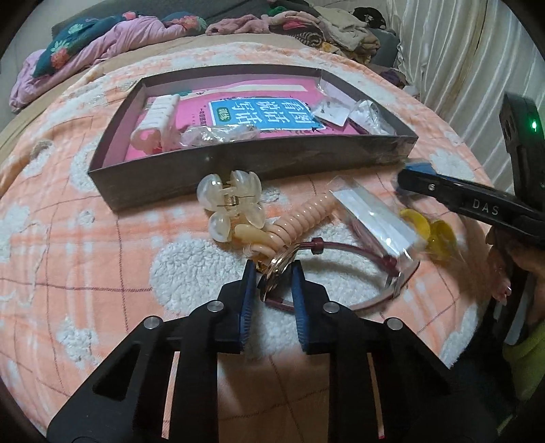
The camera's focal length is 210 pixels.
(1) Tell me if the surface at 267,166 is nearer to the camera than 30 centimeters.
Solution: yes
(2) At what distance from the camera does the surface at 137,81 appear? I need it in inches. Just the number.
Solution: 11.3
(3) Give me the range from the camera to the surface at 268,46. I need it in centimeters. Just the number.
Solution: 52.7
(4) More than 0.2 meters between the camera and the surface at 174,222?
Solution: no
